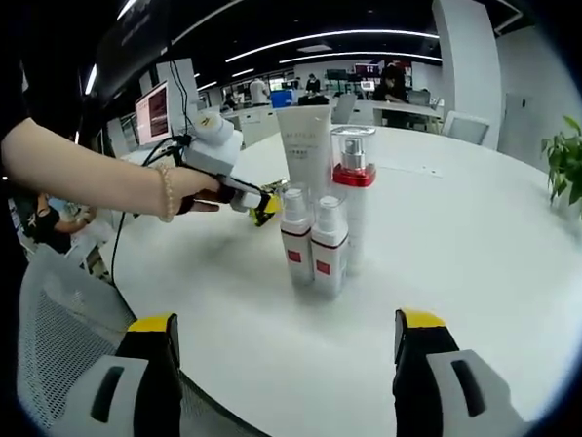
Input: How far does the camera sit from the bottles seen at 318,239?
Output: 18 centimetres
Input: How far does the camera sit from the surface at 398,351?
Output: 8 centimetres
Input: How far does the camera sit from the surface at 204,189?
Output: 27 centimetres
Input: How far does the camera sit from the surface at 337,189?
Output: 19 centimetres
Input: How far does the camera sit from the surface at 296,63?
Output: 446 centimetres
